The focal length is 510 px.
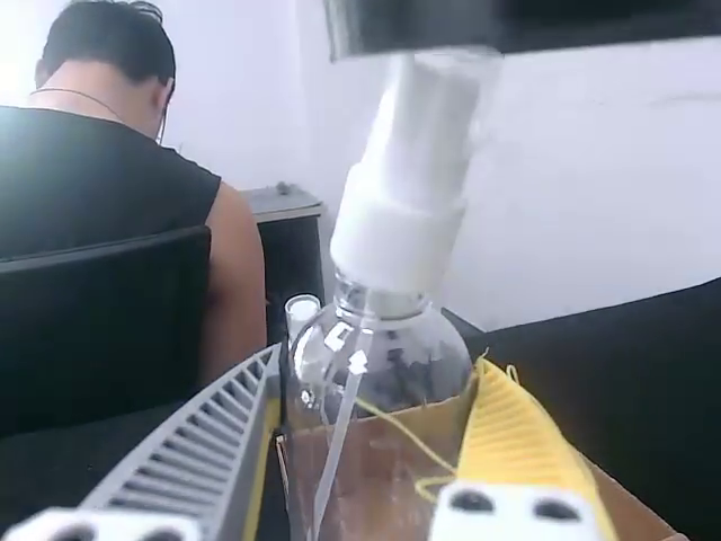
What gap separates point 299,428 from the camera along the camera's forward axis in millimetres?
116

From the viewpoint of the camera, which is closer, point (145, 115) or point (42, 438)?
point (42, 438)

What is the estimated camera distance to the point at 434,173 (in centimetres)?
9.0

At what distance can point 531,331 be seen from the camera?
23.28 inches

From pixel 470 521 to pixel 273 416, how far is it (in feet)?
0.182

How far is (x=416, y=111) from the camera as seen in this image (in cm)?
8.6

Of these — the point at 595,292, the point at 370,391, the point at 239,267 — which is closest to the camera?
the point at 370,391

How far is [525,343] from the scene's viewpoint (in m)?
0.561

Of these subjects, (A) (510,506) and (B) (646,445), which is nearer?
(A) (510,506)

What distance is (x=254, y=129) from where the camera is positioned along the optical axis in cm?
186.4

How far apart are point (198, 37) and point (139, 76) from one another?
1.212 metres

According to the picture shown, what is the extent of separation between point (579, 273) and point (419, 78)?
927 millimetres

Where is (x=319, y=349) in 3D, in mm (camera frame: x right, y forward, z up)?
(-6, 112, -19)

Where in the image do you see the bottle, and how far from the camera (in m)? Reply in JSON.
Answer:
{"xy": [383, 339], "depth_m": 0.107}

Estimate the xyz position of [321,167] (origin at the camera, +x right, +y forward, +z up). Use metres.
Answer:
(-0.088, 1.799, 0.337)

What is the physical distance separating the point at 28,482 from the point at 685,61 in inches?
34.32

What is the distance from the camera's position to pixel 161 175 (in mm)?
601

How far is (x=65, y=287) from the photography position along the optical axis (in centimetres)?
50.5
